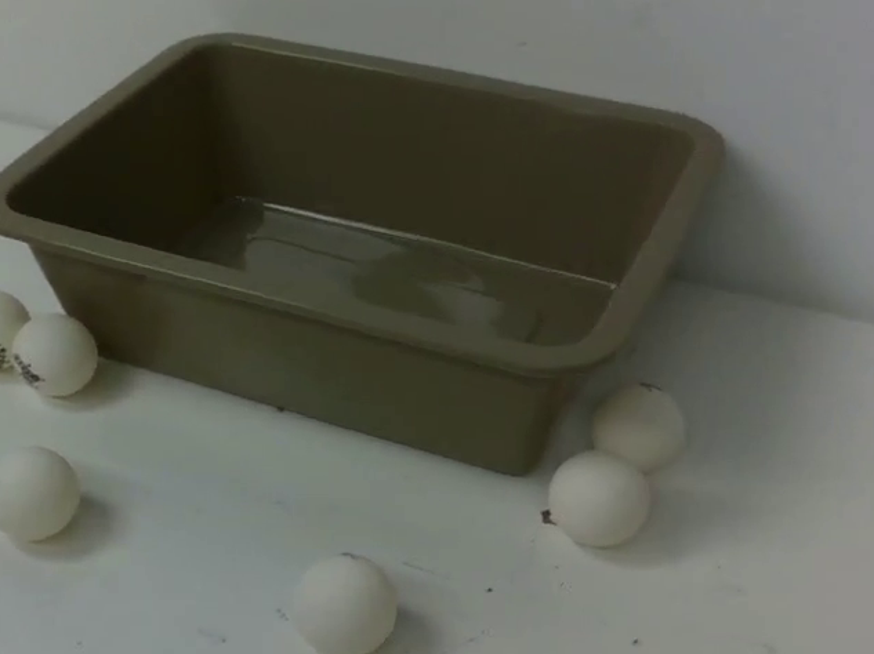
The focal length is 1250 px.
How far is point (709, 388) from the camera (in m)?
0.600
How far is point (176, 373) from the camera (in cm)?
61.8
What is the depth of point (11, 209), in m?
0.581
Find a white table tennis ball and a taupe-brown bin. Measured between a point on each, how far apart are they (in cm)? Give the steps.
White table tennis ball: pixel (345, 598), depth: about 46.0 cm
Taupe-brown bin: pixel (356, 236), depth: about 70.7 cm
Difference across the image: about 17.6 cm
Depth difference = 70.7 - 46.0 = 24.7 cm
Straight-line distance = sqrt(difference across the image^2 + depth difference^2) = sqrt(17.6^2 + 24.7^2) = 30.3 cm
